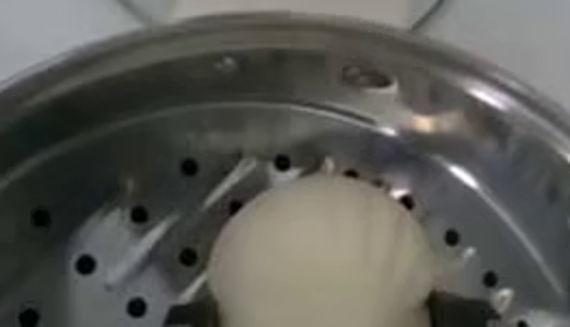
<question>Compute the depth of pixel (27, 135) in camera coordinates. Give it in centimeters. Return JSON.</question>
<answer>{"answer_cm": 23.0}</answer>
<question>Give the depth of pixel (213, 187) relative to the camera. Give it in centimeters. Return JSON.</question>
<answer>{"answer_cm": 26.6}</answer>
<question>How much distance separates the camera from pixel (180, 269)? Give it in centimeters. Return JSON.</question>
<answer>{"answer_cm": 25.7}</answer>
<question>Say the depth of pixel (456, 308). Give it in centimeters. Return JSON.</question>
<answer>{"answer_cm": 21.2}</answer>
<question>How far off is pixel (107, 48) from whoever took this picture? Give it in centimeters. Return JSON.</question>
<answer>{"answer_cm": 22.7}</answer>
